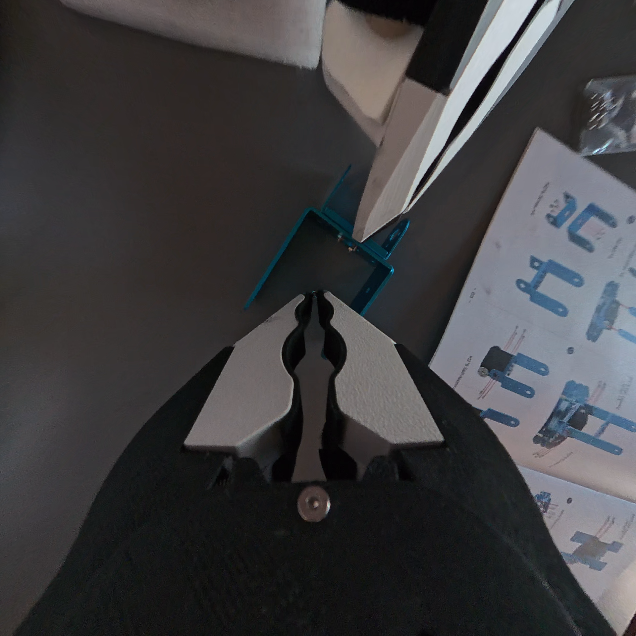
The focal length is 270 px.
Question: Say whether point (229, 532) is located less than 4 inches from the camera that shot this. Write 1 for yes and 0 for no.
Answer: 1

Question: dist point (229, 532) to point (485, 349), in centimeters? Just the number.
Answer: 18.3

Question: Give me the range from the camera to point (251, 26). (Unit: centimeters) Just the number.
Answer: 12.4

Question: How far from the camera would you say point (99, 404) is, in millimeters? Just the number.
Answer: 161

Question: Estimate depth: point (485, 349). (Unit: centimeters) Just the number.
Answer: 17.7

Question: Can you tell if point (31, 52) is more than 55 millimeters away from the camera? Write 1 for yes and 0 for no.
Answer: 1

